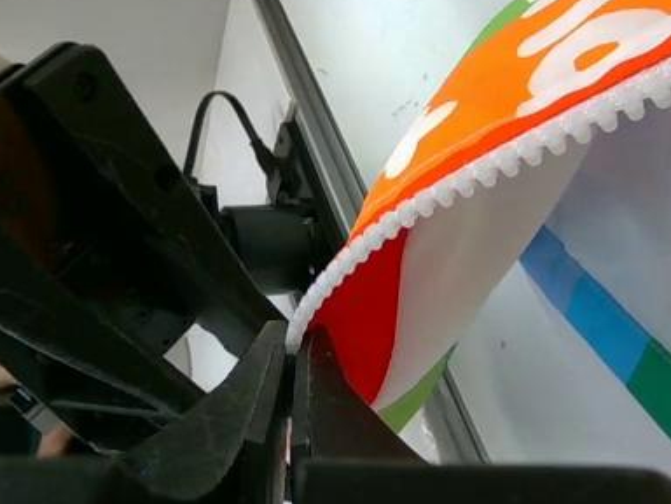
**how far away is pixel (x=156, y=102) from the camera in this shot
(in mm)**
715 mm.

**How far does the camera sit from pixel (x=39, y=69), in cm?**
17.8 cm.

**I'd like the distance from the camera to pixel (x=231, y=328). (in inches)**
7.9 in.

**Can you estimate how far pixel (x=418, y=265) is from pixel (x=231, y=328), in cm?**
6.6 cm.

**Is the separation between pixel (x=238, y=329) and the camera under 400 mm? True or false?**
True.

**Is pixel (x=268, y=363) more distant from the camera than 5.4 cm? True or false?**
True.

